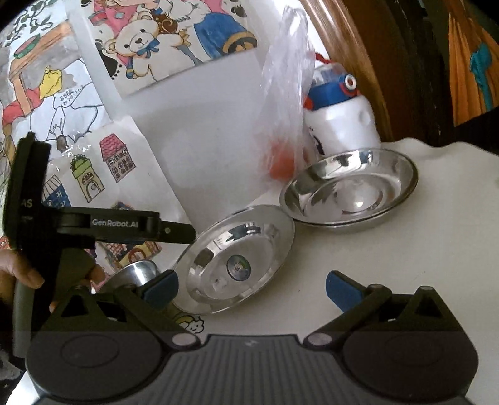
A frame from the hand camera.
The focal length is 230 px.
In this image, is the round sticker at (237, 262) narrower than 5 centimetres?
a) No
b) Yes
b
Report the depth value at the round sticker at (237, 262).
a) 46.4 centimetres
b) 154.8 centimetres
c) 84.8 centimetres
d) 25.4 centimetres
d
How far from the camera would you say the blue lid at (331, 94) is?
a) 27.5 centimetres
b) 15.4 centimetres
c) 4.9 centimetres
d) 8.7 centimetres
a
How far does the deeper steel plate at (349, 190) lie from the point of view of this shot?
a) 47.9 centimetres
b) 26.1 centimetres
b
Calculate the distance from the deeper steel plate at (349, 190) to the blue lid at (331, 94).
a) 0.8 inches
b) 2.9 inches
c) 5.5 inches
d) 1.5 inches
c
